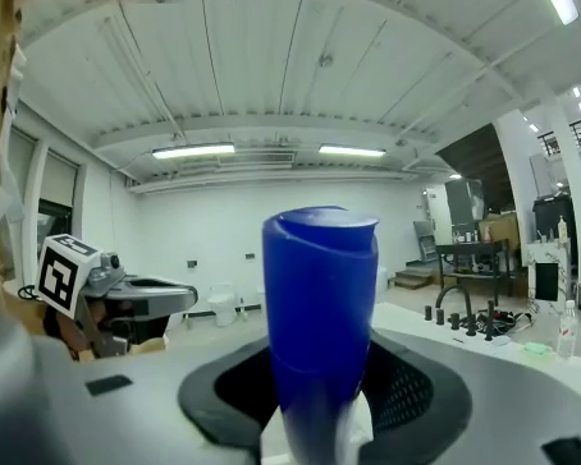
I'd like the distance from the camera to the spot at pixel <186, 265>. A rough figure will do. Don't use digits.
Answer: Three hundred seventy centimetres
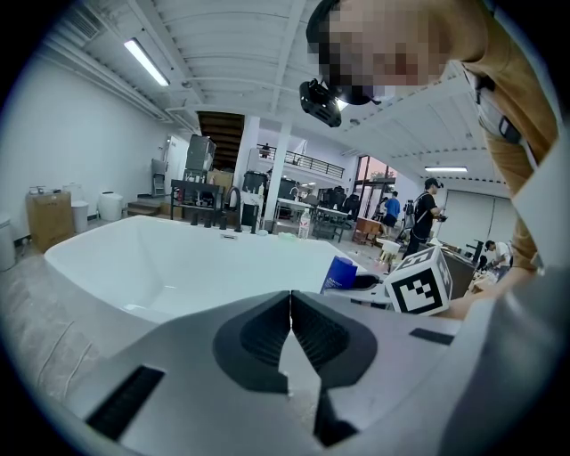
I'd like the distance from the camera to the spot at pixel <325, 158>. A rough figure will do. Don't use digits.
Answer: Six hundred fifty-seven centimetres
